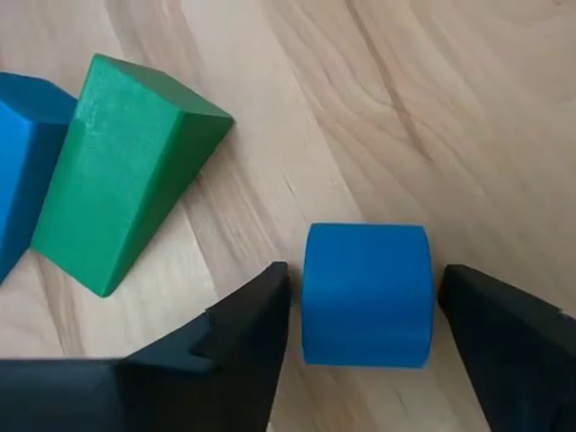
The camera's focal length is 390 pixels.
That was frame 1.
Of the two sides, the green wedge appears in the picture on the left.
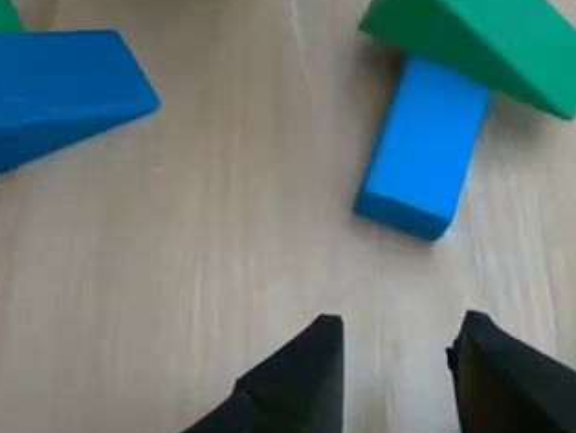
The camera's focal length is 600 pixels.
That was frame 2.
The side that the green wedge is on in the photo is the right.
